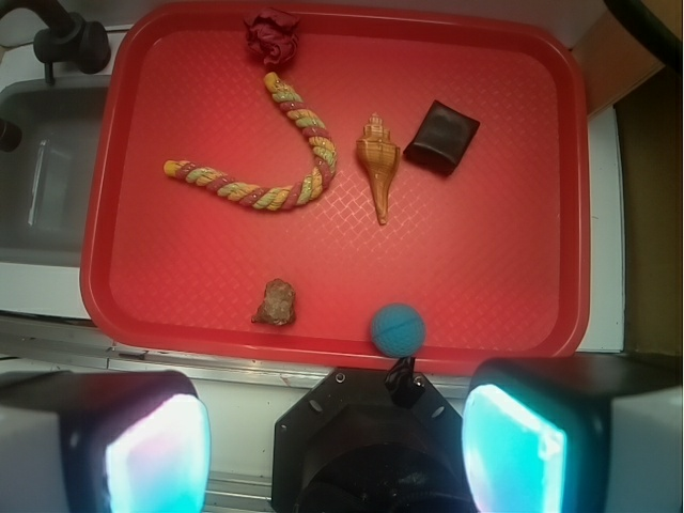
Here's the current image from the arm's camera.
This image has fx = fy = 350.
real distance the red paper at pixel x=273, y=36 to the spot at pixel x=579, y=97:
28.1 cm
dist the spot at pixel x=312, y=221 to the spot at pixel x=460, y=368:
16.9 cm
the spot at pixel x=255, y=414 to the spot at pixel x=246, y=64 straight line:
31.4 cm
